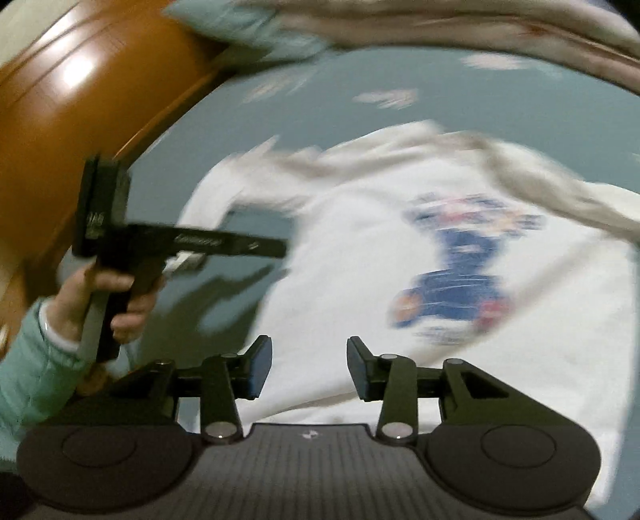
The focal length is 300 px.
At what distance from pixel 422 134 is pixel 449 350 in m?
0.288

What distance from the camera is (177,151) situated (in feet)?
2.335

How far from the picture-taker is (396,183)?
1.145 feet

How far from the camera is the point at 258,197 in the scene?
1.398 ft

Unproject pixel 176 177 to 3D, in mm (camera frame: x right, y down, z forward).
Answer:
(-318, -232, 619)

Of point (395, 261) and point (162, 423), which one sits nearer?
point (162, 423)

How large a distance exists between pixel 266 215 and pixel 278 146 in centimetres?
18.1

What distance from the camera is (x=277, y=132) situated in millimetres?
546

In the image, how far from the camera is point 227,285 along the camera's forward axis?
375 mm

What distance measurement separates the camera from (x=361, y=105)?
0.495 meters

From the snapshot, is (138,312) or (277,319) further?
(277,319)

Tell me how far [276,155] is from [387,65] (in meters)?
0.396

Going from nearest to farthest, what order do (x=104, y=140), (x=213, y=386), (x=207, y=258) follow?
(x=213, y=386), (x=207, y=258), (x=104, y=140)

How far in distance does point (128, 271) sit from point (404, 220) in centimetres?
29.0

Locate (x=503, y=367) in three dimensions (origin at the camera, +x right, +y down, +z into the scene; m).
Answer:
(0.165, 0.078, 0.210)

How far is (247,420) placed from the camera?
27.1cm

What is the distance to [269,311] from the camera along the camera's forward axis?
0.328m

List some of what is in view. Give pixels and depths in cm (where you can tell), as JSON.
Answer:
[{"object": "pale pillow", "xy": [248, 28], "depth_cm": 69.3}, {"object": "wooden headboard", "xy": [60, 119]}, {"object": "shirt", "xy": [360, 280], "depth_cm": 30.8}]
